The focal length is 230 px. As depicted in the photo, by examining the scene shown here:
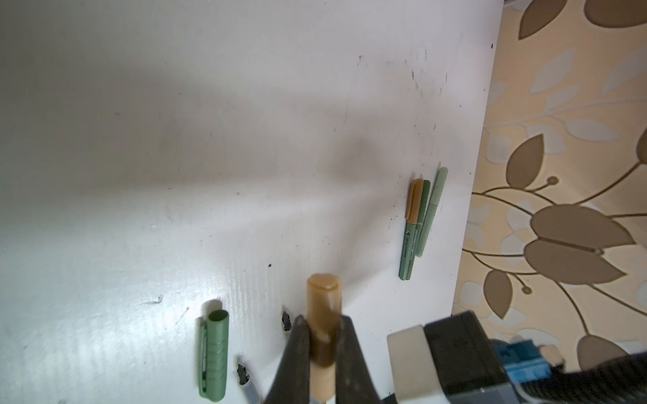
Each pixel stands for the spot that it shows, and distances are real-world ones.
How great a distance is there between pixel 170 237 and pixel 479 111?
0.550m

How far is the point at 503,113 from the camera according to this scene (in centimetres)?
51.1

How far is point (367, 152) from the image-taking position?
23.2 cm

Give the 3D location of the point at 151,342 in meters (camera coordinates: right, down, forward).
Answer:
(-0.098, 0.075, 0.129)

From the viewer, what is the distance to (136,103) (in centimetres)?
10.7

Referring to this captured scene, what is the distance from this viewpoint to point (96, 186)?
10.3 centimetres

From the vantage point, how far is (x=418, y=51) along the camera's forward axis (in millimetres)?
264

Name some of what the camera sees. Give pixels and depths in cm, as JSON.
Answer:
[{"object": "tan pen cap", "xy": [324, 307], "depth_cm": 8.1}]

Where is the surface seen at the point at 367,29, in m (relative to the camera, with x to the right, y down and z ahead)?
(0.040, -0.145, 0.203)

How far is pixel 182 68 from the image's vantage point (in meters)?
0.117

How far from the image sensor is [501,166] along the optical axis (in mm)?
522

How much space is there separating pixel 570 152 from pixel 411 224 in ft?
1.327

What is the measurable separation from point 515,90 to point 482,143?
4.59 inches

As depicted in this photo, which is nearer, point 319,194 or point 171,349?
point 171,349

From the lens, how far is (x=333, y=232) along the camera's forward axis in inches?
8.55

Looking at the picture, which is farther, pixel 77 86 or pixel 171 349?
pixel 171 349

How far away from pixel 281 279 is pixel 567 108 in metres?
0.615

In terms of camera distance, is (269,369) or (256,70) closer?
(256,70)
